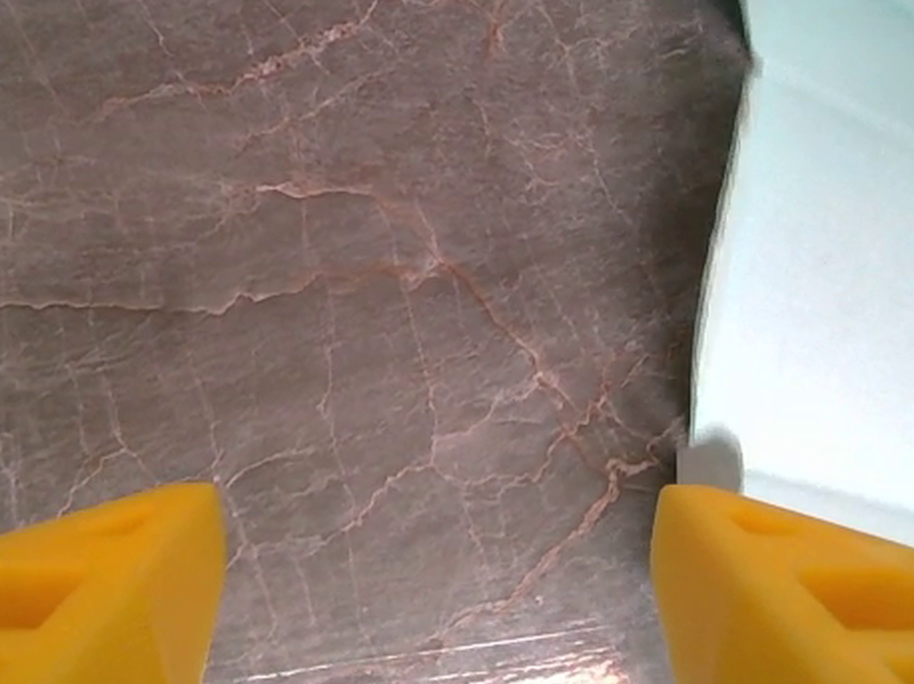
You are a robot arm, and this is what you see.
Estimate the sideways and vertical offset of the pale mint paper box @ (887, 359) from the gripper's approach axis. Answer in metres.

right: 0.124m; down: 0.054m

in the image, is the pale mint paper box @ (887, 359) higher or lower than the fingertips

higher

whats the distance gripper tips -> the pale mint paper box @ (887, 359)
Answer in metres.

0.174m

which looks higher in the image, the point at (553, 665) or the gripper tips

the gripper tips

